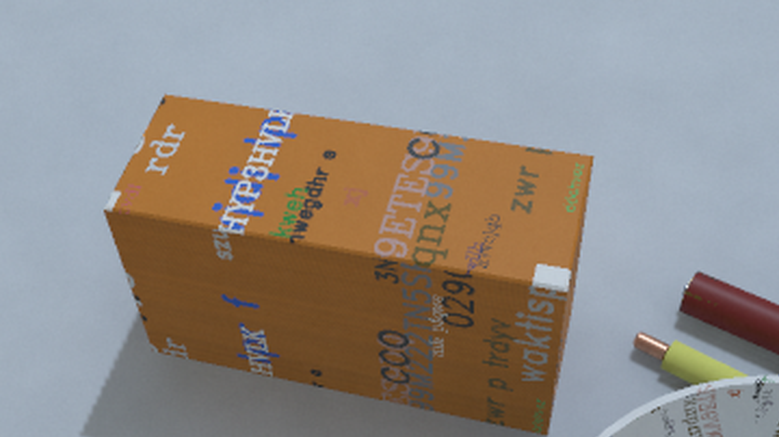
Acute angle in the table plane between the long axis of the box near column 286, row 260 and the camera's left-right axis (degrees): 14
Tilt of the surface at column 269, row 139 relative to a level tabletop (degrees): 0
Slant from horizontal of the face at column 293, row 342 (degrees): 90
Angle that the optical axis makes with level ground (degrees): 50
